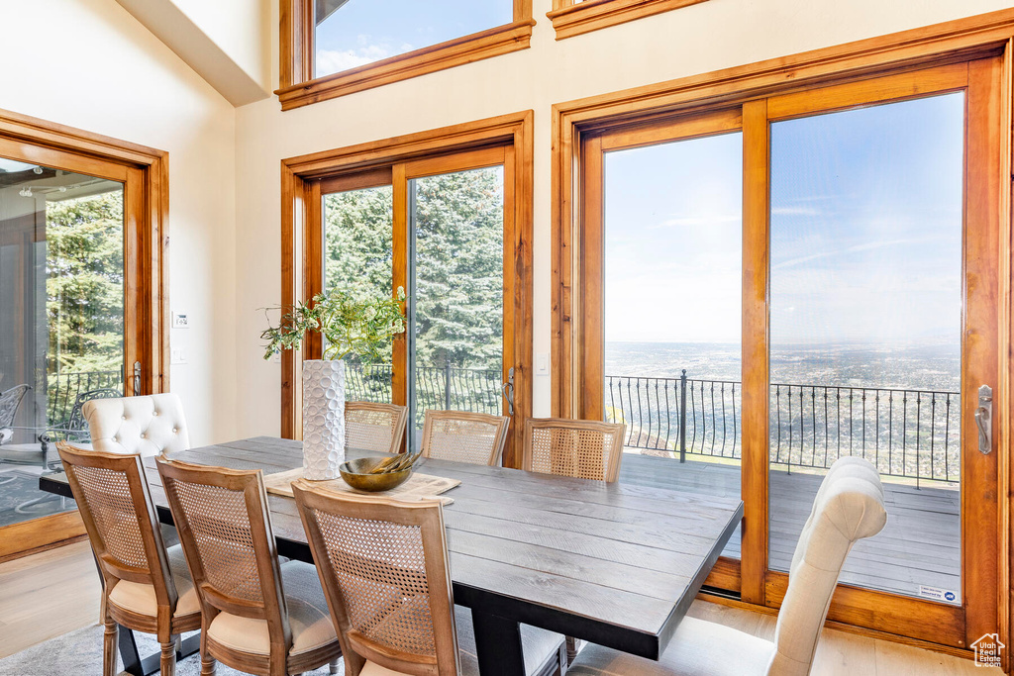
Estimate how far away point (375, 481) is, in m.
1.769
